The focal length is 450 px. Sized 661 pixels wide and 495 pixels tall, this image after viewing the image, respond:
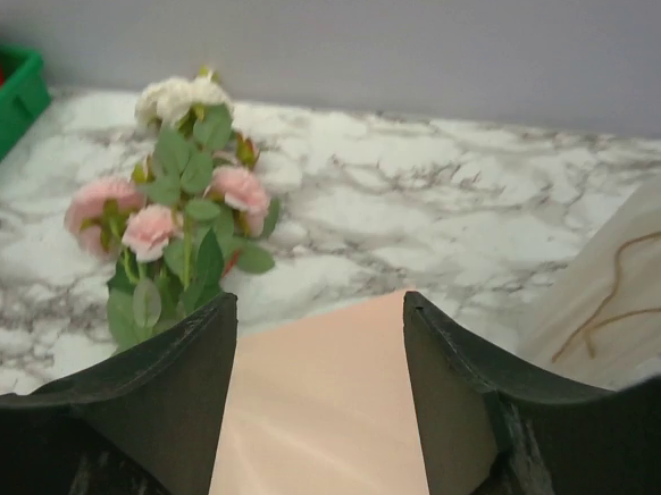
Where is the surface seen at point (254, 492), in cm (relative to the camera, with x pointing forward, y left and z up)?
(33.3, 5.6, -18.3)

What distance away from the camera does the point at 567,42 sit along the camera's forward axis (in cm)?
46.0

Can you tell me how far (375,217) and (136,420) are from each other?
41.1 centimetres

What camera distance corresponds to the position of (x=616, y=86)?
496 mm

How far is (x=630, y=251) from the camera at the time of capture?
0.242 m

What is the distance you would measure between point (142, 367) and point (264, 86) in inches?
20.52

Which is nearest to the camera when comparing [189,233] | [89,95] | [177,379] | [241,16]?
[177,379]

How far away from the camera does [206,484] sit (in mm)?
112

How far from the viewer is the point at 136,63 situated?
0.545 m

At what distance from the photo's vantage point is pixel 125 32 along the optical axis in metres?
0.512

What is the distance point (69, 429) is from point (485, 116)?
574 millimetres

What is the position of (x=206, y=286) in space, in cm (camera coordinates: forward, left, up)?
(38.3, 10.6, -3.3)

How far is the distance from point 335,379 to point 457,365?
1.009ft

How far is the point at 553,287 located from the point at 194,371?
0.312 metres

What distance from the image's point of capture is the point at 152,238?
394mm

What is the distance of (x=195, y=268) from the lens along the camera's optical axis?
38.2 cm

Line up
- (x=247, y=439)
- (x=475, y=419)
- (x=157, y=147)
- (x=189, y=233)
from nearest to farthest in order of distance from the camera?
(x=475, y=419) → (x=247, y=439) → (x=189, y=233) → (x=157, y=147)

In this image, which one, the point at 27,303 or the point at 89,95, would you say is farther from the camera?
the point at 89,95

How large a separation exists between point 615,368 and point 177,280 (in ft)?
1.133

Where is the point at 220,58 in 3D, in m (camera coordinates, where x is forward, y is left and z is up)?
(0.527, 0.130, 0.225)

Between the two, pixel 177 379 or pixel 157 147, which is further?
pixel 157 147

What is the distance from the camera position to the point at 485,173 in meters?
0.508

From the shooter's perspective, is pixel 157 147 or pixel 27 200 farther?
pixel 27 200
